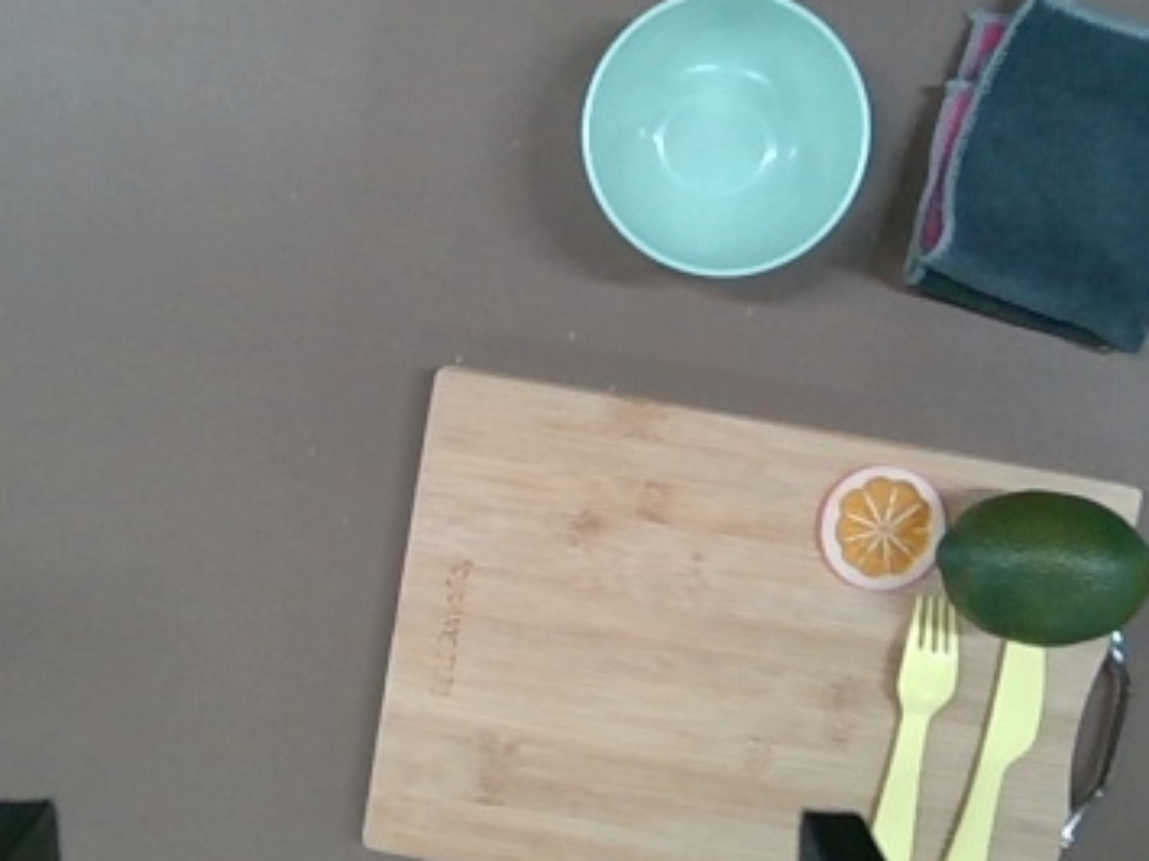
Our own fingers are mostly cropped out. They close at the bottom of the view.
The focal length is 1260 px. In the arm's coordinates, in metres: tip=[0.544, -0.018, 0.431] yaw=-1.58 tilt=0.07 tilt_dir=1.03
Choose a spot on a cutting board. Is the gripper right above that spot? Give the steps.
Cutting board: at (632, 678)
Going straight down, the gripper lands at: (546, 440)
Error right in the image ≈ 0.039 m
Error up in the image ≈ -0.113 m
Image right, in the arm's axes = (cos(yaw), sin(yaw)) = (cos(-1.58), sin(-1.58)) = (-0.009, -1.000)
Image up, in the arm's axes = (-sin(yaw), cos(yaw)) = (1.000, -0.009)
Move = error right · image right + error up · image up = 0.039 · (-0.009, -1.000) + (-0.113) · (1.000, -0.009) = (-0.113, -0.038) m
Target = tip + move = (0.544, -0.018) + (-0.113, -0.038) = (0.431, -0.056) m
Distance to move = √((-0.113)² + (-0.038)²) = 0.119 m
Lined up (within 0.02 m)? 0.119 ≥ 0.02, so no
